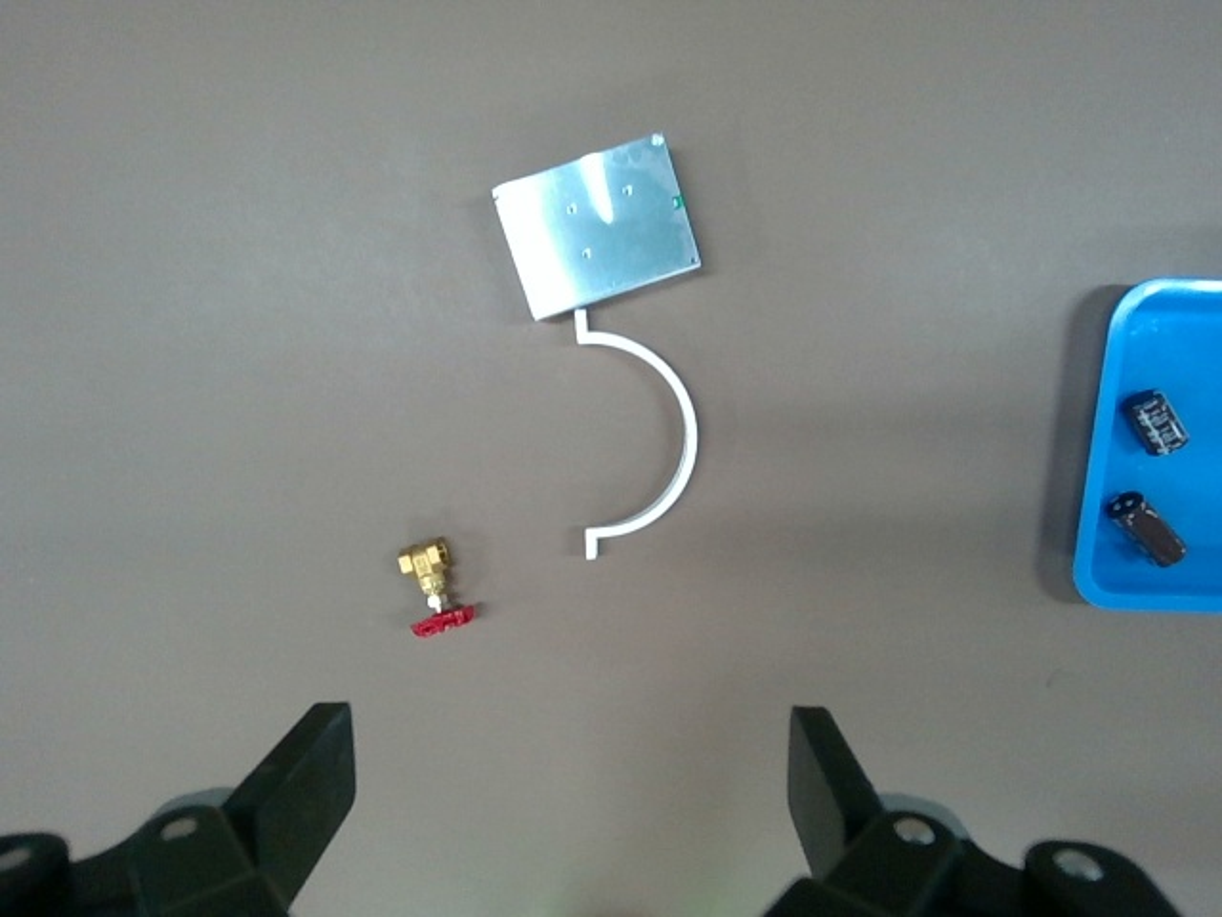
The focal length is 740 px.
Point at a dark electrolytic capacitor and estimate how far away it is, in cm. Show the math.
Position in the image: (1131, 511)
Edge pixels: (1116, 497), (1179, 559)
Apparent size = sqrt((1179 - 1116)^2 + (559 - 497)^2) = 88 px
Physical size: about 6.9 cm
Depth = focal length * physical size / apparent size = 740 * 6.9 / 88 = 58.0 cm
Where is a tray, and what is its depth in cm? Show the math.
Position in the image: (1165, 335)
Edge pixels: (1147, 283), (1147, 610)
Apparent size = 610 - 283 = 327 px
Physical size: about 26.2 cm
Depth = focal length * physical size / apparent size = 740 * 26.2 / 327 = 59.3 cm
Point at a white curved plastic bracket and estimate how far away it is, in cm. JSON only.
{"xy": [592, 339], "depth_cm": 56.6}
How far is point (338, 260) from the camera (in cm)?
57.8
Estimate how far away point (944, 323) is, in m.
0.588
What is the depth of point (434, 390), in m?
0.597
